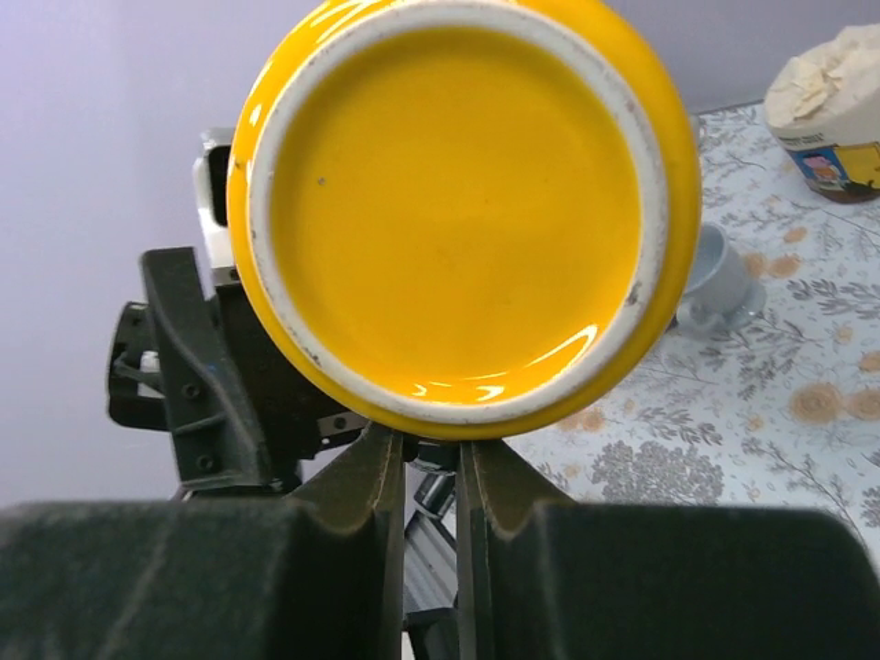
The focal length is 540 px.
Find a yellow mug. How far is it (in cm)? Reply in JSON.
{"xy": [462, 191], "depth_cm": 8.6}
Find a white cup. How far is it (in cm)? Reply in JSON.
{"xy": [722, 299], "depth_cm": 52.4}
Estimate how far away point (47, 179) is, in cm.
57.4
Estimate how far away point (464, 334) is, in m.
0.095
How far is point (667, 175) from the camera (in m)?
0.081
